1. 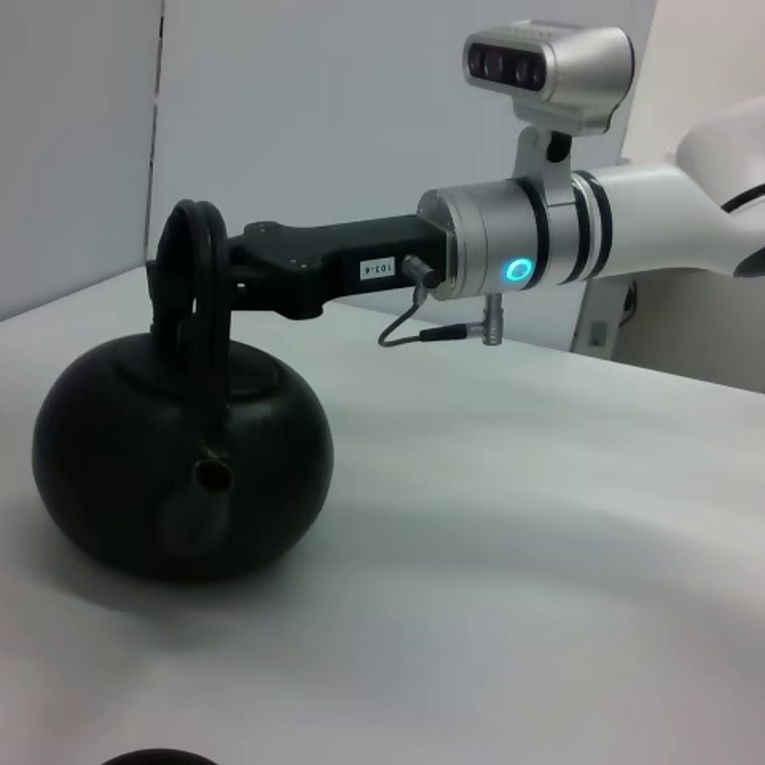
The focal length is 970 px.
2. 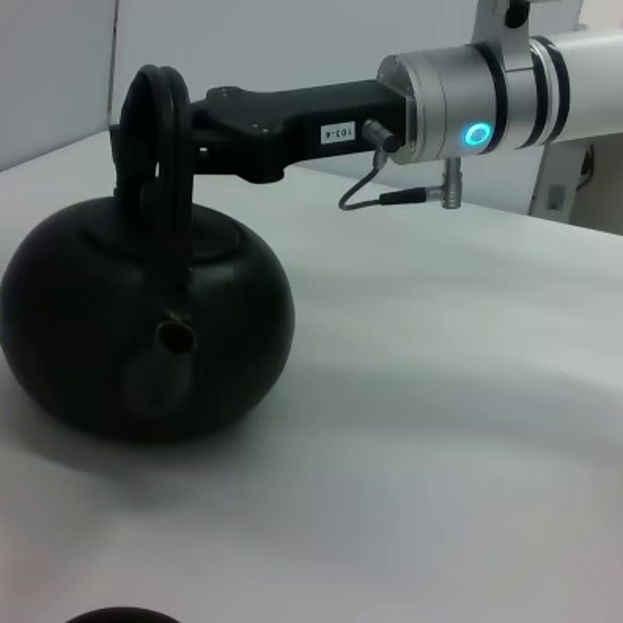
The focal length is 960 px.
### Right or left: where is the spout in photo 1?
left

